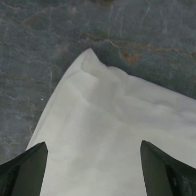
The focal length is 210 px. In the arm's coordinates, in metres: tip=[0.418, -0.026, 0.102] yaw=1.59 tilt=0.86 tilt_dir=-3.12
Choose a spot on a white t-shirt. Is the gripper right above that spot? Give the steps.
White t-shirt: at (108, 132)
Where the gripper would land: (94, 136)
Gap right in the image ≈ 0.015 m
Gap up in the image ≈ 0.005 m
Image right, in the arm's axes = (cos(yaw), sin(yaw)) = (cos(1.59), sin(1.59)) = (-0.019, 1.000)
Image up, in the arm's axes = (-sin(yaw), cos(yaw)) = (-1.000, -0.019)
Move = gap right × image right + gap up × image up = 0.015 × (-0.019, 1.000) + 0.005 × (-1.000, -0.019) = (-0.005, 0.015) m
Goal = tip + move = (0.418, -0.026) + (-0.005, 0.015) = (0.413, -0.011) m
Length of the move = √((-0.005)² + 0.015²) = 0.016 m
Lined up (within 0.02 m)? 0.016 < 0.02, so yes
